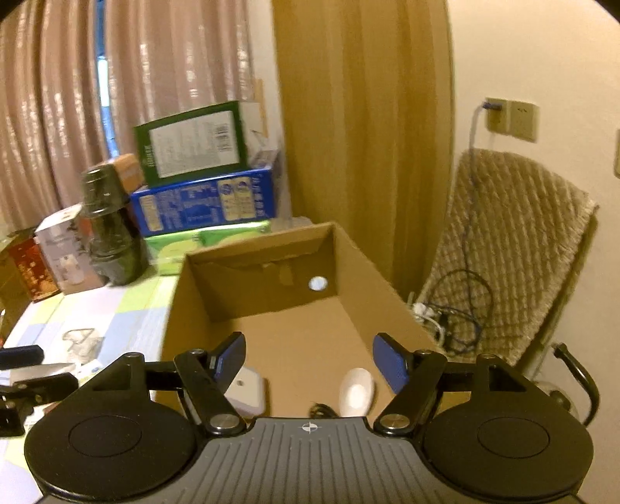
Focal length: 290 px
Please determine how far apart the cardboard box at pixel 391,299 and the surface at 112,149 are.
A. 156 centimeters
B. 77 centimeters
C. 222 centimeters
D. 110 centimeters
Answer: A. 156 centimeters
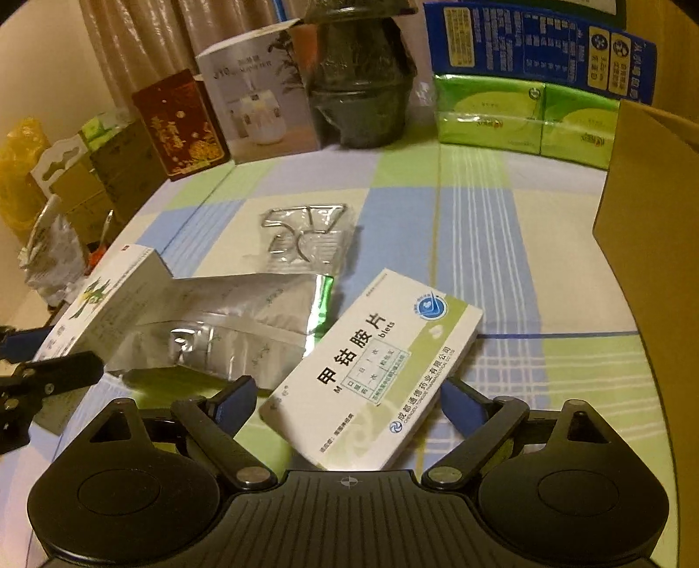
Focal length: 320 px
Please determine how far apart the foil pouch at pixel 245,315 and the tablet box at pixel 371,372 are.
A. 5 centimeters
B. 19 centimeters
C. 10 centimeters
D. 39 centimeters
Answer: C. 10 centimeters
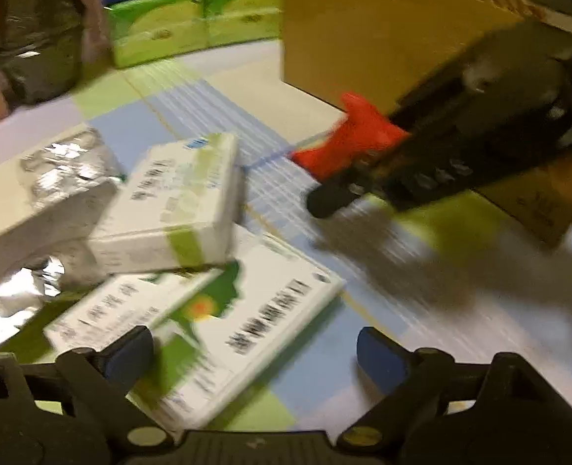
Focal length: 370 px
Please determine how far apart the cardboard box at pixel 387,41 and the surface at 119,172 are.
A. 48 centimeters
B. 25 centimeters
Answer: B. 25 centimeters
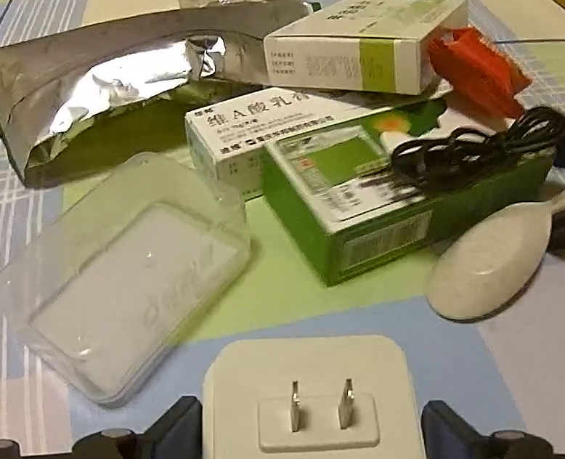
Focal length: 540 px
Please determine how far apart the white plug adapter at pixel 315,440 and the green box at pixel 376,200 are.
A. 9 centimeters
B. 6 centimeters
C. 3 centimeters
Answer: A. 9 centimeters
